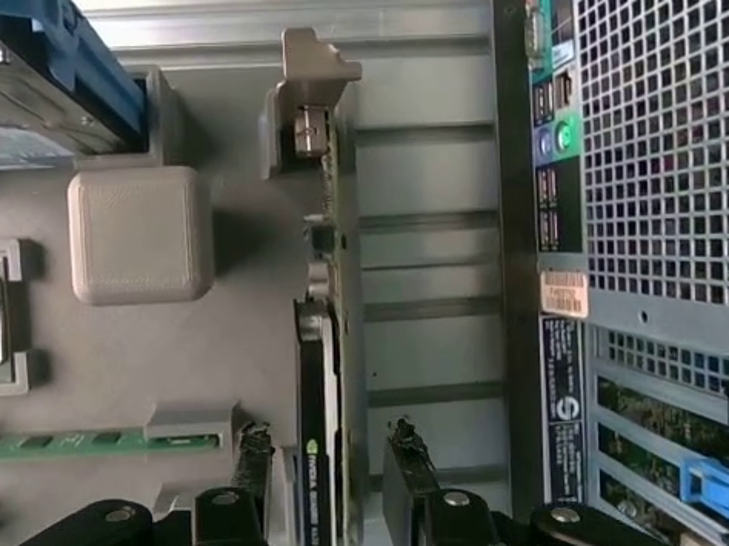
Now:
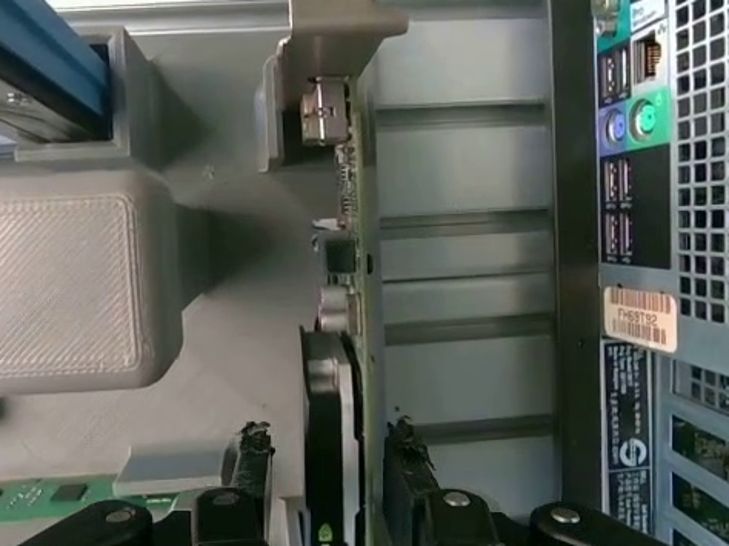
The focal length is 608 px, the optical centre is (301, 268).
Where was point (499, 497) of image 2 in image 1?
[460, 450]
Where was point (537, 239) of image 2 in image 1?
[487, 234]
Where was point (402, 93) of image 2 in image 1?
[377, 116]
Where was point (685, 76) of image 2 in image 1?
[587, 103]
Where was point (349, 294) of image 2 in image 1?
[329, 265]
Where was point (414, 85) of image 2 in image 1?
[387, 109]
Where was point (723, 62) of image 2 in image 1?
[609, 94]
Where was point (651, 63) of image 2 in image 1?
[567, 93]
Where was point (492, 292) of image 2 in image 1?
[451, 278]
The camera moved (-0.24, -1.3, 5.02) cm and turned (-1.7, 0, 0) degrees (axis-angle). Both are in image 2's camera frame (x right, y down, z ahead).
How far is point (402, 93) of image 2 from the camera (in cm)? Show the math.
Match in image 1: (377, 116)
Lens distortion: small
Without the rotation = (377, 116) rotated by (1.7, 0, 0) degrees = (378, 97)
Shift in x = 378 - 402 = -24 px
Pixels from centre = 378 - 301 = 77 px
Depth = (focal length · move right - pixels from centre · move ahead) / shift = (608 · (-0.24) - 77 · 5.02) / (-24) = (-145.92 - 386.54) / (-24) = -532.46 / (-24) = 22.2 cm
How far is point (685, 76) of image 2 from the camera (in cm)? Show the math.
Match in image 1: (587, 103)
Lens distortion: small
Without the rotation = (587, 103) rotated by (1.7, 0, 0) degrees = (589, 83)
Shift in x = 589 - 685 = -96 px
Pixels from centre = 589 - 301 = 288 px
Depth = (focal length · move right - pixels from centre · move ahead) / shift = (608 · (-0.24) - 288 · 5.02) / (-96) = (-145.92 - 1445.76) / (-96) = -1591.68 / (-96) = 16.6 cm
